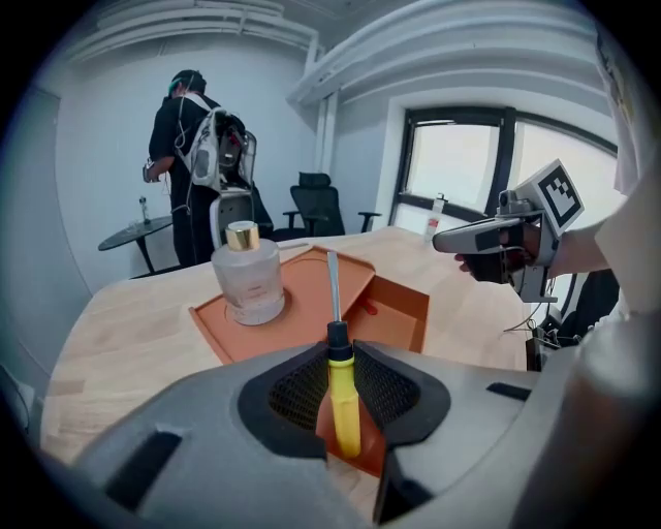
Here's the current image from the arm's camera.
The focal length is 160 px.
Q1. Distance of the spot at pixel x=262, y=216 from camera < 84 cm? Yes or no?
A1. no

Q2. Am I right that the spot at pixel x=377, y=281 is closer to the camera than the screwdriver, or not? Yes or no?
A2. no

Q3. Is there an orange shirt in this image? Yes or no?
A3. no

